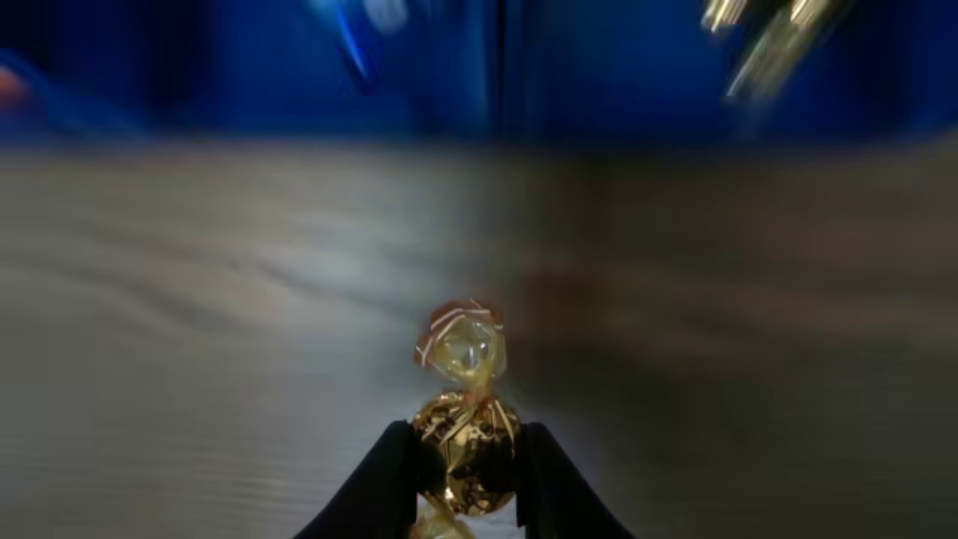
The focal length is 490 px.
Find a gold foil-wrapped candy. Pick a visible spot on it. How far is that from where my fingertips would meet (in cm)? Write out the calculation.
Where the fingertips would meet: at (477, 425), depth ≈ 9.9 cm
Gold foil-wrapped candy: at (464, 424), depth ≈ 8.9 cm
Forward = object depth − fingertip depth = 8.9 − 9.9 = -1.0 cm
Right of the fingertips ≈ -0.2 cm
Down from the fingertips ≈ -0.3 cm
Distance = √(forward² + right² + down²) = √((-1.0)² + (-0.2)² + (-0.3)²) = 1.1 cm
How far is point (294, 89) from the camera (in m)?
0.16
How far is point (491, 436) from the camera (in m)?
0.09
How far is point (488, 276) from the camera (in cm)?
15.9
